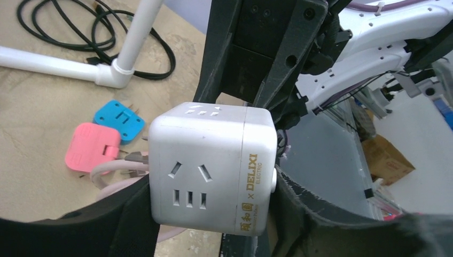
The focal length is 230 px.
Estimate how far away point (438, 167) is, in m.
2.209
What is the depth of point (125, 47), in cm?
33.3
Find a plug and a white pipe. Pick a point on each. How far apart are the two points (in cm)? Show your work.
Plug: at (212, 140), depth ≈ 9.7 cm
White pipe: at (135, 35), depth ≈ 31.5 cm
Gap across the image ≈ 18.3 cm
Depth gap = 31.5 − 9.7 = 21.8 cm
Total distance = √(gap across the image² + depth gap²) = √(18.3² + 21.8²) = 28.5 cm
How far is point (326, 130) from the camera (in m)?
0.817
